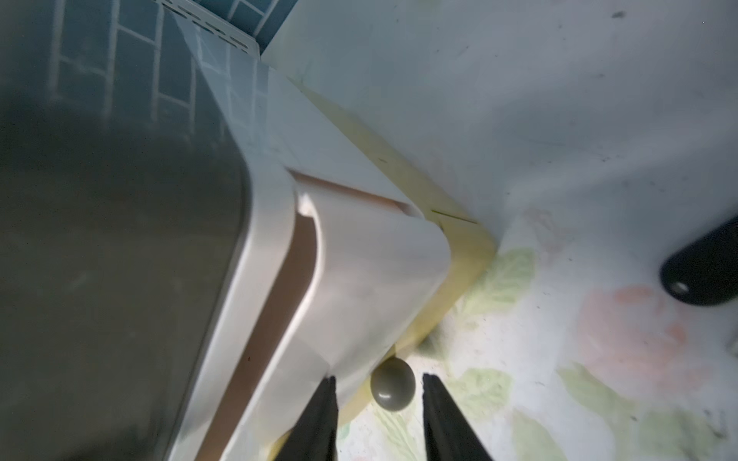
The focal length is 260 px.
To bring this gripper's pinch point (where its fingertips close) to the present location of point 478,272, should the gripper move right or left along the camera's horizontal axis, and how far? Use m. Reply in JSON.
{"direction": "right", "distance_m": 0.065}

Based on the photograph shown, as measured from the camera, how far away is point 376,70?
9.46 inches

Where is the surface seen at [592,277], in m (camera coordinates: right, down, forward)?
(0.109, 0.018, 0.128)

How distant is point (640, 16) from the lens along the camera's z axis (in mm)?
122

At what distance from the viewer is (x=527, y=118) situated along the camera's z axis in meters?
0.152

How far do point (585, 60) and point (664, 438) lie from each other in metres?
0.168

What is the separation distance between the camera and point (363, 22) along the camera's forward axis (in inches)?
10.08

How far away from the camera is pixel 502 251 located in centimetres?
15.7

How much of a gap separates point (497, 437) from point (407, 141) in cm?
19.8

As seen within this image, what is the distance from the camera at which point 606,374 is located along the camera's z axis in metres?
0.123

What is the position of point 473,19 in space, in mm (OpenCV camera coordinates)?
(70, -140, 178)

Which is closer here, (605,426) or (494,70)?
(605,426)

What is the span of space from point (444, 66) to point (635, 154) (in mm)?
128

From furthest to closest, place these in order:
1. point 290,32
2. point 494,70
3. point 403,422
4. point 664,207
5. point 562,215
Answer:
point 290,32, point 403,422, point 494,70, point 562,215, point 664,207

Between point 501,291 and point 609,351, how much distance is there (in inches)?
2.07

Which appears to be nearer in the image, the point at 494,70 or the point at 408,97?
the point at 494,70

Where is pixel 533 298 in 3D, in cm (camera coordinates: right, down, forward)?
(9.0, 3.2, 14.5)

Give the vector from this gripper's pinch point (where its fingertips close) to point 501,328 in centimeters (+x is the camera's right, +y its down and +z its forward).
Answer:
(7.7, 0.0, 6.0)

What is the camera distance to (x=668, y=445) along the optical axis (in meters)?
0.109

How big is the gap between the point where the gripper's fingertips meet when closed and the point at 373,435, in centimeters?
16.4

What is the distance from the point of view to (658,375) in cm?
11.2

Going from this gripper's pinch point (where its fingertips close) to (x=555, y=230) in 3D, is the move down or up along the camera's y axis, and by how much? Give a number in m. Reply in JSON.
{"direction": "up", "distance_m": 0.055}

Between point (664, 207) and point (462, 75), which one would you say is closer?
point (664, 207)

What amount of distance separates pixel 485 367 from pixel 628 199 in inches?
4.39

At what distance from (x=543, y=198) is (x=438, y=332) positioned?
0.104 metres

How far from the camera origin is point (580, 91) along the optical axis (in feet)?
0.445

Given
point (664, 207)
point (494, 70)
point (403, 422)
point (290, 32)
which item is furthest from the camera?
point (290, 32)
